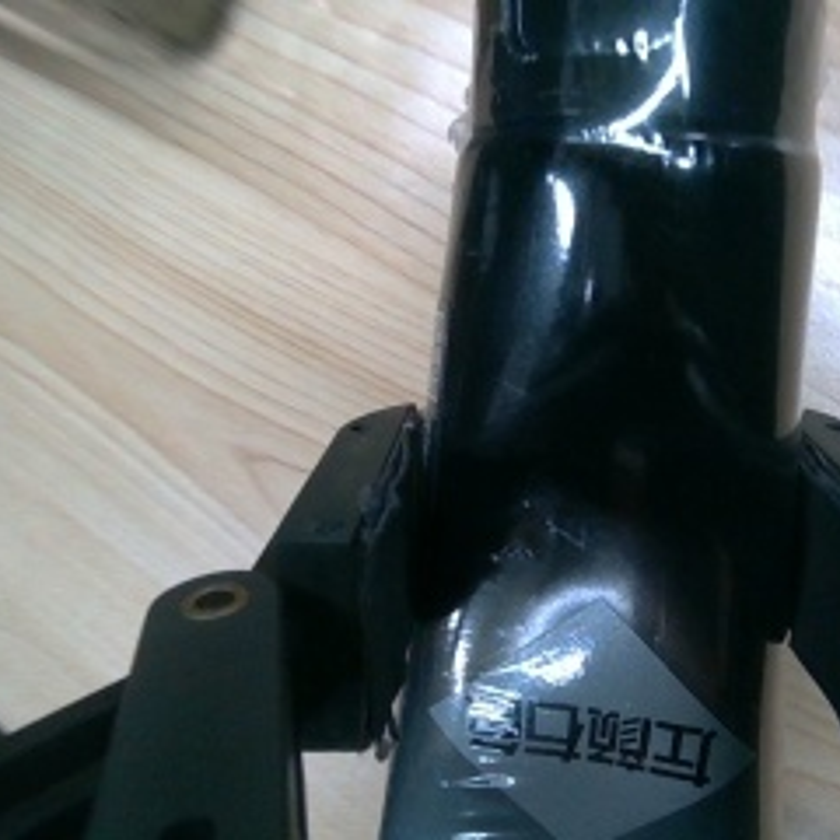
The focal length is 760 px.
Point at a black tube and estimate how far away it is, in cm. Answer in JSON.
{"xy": [603, 575], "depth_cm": 7.8}
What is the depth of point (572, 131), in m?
0.080
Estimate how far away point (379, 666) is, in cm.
7.5
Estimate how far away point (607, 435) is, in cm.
7.9
